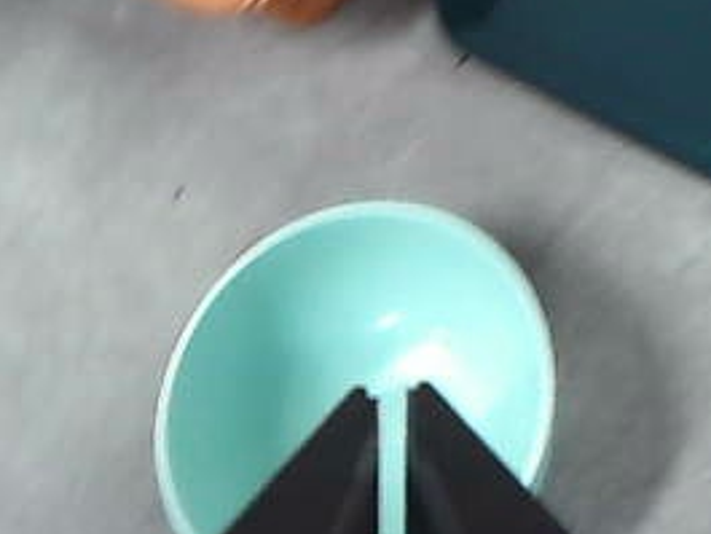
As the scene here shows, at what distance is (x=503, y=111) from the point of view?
0.432m

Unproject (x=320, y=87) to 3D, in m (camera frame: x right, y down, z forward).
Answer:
(-0.014, -0.070, 0.468)

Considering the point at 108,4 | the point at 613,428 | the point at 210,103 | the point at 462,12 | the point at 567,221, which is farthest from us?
the point at 108,4

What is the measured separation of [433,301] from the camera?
383mm

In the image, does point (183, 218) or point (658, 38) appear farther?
point (183, 218)

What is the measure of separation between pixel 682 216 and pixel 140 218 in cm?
20.8

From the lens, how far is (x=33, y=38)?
540mm

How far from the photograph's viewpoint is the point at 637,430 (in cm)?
37.0

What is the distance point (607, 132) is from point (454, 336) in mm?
91

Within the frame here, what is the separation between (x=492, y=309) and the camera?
362 millimetres

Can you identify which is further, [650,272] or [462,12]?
[462,12]

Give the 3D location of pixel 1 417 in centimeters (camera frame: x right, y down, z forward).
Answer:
(-13.1, 5.5, 46.0)

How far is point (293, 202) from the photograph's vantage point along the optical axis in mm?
451

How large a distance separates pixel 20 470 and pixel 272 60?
0.595 ft

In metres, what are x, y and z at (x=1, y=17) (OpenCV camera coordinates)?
(-0.163, -0.115, 0.554)

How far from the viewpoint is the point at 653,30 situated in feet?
1.373

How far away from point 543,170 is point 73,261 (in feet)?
0.617

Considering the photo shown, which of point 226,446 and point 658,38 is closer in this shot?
point 226,446

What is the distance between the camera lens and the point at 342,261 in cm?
37.6

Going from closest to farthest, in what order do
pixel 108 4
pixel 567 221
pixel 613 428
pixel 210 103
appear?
1. pixel 613 428
2. pixel 567 221
3. pixel 210 103
4. pixel 108 4

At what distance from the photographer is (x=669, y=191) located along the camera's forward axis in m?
0.396

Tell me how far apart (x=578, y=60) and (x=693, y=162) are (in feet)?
0.199

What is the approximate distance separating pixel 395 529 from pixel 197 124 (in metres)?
0.189
